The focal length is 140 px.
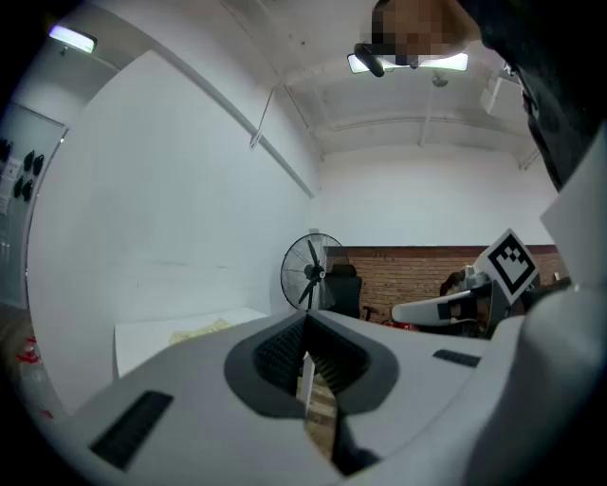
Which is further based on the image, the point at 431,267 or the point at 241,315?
the point at 431,267

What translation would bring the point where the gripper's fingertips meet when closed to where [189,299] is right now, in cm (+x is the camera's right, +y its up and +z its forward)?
(-60.1, -24.0, 49.0)

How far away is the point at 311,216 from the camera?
2111 millimetres

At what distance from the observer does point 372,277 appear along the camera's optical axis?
184.2 centimetres

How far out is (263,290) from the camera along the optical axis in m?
1.12

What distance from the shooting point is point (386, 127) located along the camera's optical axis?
5.274 feet

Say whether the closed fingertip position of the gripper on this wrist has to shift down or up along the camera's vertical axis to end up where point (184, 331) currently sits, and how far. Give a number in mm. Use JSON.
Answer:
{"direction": "down", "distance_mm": 347}

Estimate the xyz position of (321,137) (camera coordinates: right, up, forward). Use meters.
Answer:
(0.292, 1.758, 2.049)

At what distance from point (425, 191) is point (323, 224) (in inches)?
59.94

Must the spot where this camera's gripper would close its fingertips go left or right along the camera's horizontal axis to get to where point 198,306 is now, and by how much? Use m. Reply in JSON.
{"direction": "left", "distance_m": 0.579}

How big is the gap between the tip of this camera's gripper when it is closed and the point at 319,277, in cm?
125.3

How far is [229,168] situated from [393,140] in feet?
7.94

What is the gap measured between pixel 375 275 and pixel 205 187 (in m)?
2.07

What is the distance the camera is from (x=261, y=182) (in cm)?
115.3

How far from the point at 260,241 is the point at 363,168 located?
192.7cm

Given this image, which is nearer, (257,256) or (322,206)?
(257,256)

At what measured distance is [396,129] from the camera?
157.5cm

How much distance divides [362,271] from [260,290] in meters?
1.44

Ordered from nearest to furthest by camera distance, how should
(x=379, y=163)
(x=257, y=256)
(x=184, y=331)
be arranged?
1. (x=184, y=331)
2. (x=257, y=256)
3. (x=379, y=163)

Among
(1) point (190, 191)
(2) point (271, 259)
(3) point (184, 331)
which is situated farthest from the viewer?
(2) point (271, 259)

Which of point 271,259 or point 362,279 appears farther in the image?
point 362,279

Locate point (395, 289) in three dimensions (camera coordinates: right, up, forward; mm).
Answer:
(1245, -620, 1685)

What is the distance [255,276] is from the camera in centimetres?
106.1

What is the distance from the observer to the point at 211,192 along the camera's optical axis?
744 millimetres

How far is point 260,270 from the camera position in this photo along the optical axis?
3.638 ft

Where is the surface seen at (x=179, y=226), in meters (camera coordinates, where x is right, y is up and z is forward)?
(-0.621, 0.084, 0.586)

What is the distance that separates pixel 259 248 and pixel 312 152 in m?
1.80
